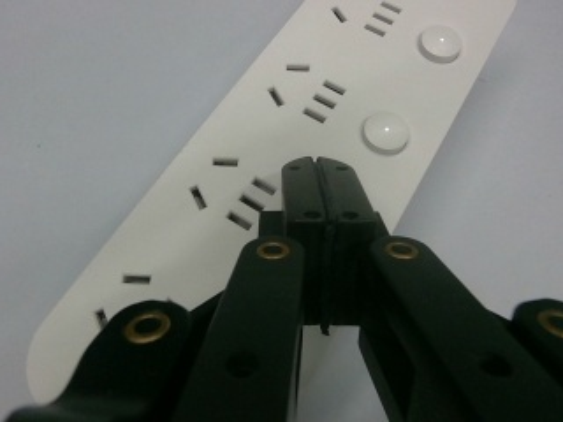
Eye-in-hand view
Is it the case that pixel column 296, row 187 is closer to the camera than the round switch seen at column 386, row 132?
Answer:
yep
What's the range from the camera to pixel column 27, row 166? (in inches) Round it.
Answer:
Around 6 inches.
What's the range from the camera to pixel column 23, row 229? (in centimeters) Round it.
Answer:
Estimated at 15 centimeters.
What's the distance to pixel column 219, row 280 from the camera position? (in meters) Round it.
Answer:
Maybe 0.11 meters.
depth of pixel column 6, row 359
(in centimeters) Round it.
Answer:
Approximately 13 centimeters.
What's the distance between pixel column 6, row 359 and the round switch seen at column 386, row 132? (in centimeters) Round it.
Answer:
I get 15 centimeters.
